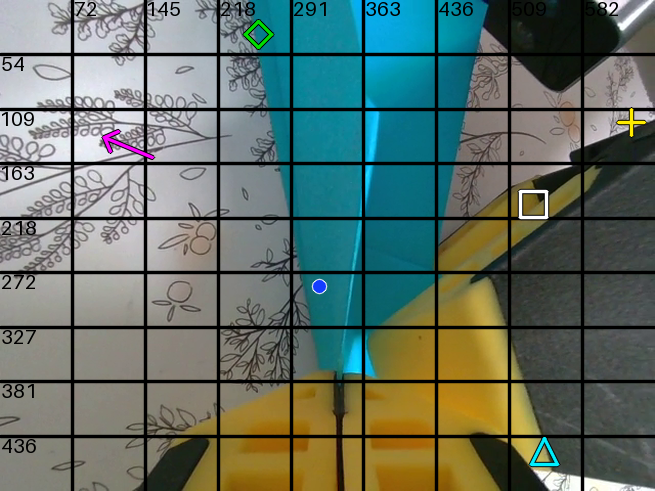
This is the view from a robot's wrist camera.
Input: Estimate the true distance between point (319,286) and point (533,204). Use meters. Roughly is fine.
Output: 0.06 m
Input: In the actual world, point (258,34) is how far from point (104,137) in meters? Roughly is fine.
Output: 0.05 m
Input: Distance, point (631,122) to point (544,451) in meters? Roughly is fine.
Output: 0.22 m
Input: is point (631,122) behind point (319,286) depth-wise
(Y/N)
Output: Y
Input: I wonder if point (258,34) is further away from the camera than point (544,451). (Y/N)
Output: Y
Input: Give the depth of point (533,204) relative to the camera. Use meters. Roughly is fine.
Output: 0.11 m
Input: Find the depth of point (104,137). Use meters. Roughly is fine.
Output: 0.09 m
